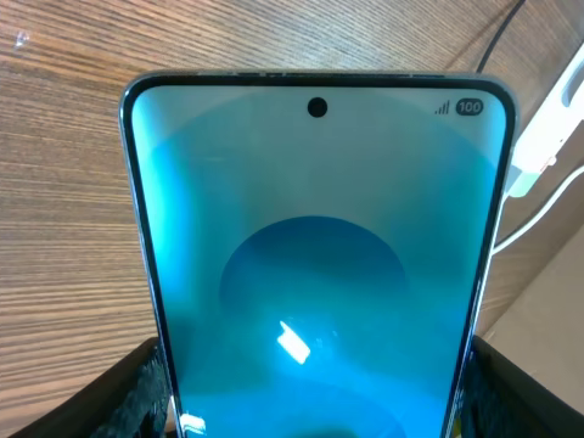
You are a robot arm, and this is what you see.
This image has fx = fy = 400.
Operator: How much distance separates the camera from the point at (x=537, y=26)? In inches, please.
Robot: Estimated at 11.8 in.
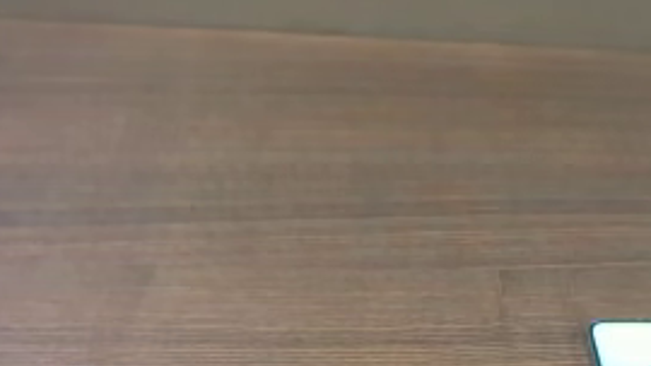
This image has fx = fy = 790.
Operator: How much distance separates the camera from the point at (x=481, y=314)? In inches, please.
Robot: Estimated at 14.1 in.
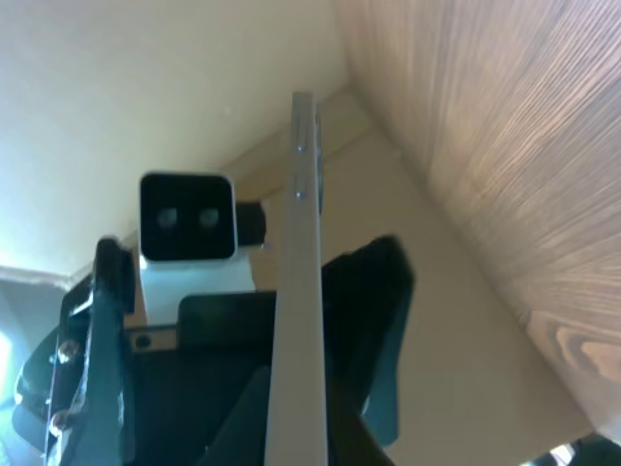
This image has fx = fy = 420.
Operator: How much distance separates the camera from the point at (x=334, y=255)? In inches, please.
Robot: Estimated at 32.1 in.
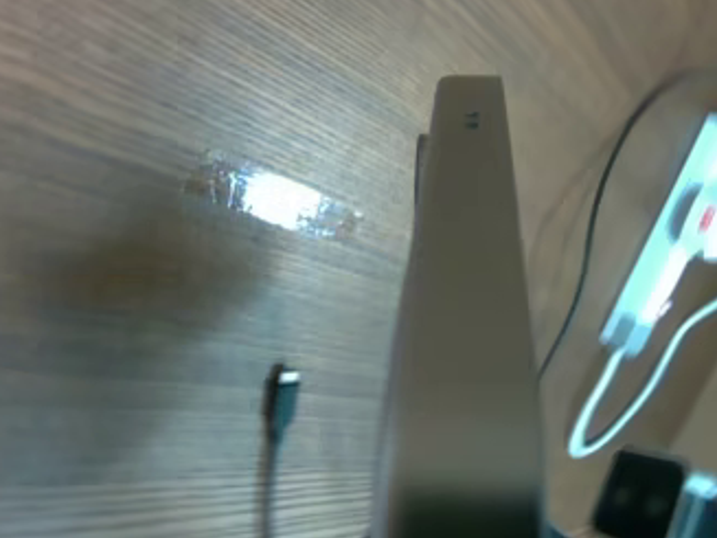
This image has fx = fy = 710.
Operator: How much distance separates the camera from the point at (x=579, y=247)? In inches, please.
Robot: Estimated at 19.1 in.
